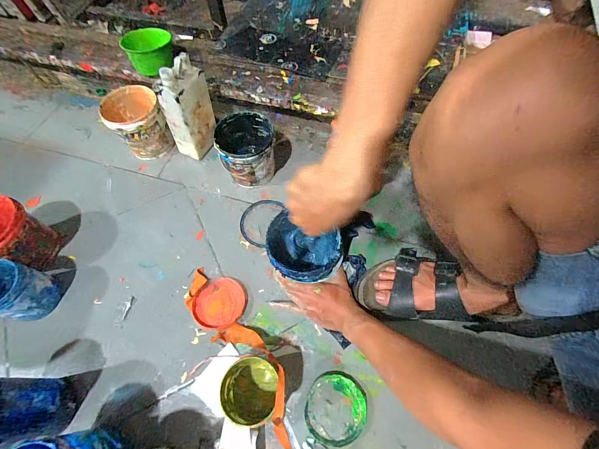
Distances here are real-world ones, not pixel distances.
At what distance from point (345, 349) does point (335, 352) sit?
0.02 meters

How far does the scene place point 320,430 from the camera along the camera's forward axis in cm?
47.0

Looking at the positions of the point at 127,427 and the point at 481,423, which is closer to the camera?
the point at 481,423

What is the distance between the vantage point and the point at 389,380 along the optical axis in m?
0.38

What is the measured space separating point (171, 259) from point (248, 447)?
1.209 feet

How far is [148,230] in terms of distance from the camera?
0.65 m

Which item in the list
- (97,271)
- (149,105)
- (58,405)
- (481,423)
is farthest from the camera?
(149,105)

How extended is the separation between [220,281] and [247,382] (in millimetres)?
193

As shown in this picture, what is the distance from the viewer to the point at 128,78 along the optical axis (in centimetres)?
74.8

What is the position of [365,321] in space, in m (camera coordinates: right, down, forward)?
(0.104, 0.153, 0.463)

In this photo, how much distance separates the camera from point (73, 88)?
85.9 centimetres

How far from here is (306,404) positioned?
1.603ft

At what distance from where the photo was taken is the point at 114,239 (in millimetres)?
636

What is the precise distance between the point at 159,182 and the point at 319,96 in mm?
427

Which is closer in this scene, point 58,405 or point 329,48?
point 58,405

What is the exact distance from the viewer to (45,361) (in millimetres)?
525

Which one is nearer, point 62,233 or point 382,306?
point 382,306

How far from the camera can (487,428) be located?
0.854 feet

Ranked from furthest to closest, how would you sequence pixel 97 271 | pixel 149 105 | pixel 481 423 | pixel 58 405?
pixel 149 105, pixel 97 271, pixel 58 405, pixel 481 423

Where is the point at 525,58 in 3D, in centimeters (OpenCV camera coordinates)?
(13.5, -9.9, 17.6)

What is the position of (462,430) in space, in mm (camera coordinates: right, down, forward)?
(148, 187, 267)

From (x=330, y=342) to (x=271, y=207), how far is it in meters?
0.31

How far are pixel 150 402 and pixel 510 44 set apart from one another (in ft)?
2.10
